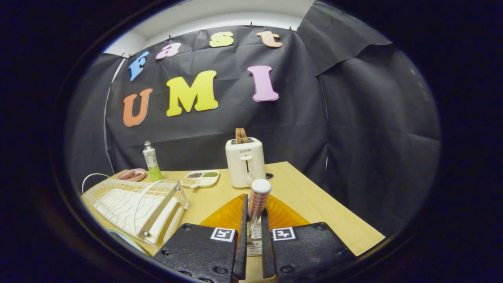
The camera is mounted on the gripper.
200 millimeters: is the cream toaster near <245, 153> wider than that? (Y/N) Answer: N
Estimate the camera's range to the cream toaster near <245, 153>. Answer: approximately 383 millimeters
